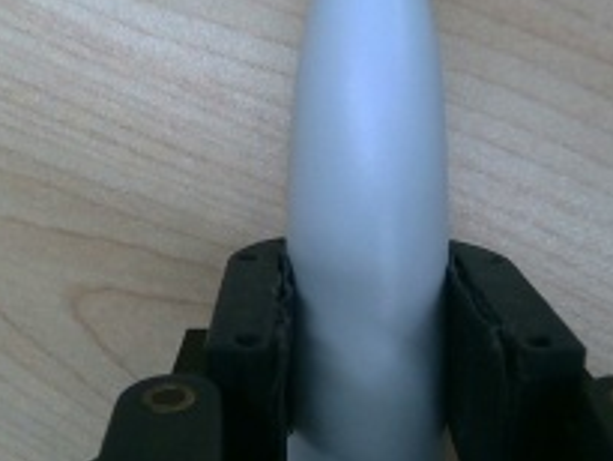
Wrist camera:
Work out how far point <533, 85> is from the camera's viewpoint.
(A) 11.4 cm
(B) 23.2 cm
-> (A) 11.4 cm
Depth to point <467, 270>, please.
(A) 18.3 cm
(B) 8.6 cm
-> (B) 8.6 cm
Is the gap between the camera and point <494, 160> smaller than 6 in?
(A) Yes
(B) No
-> (A) Yes
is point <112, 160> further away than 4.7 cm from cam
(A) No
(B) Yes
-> (B) Yes
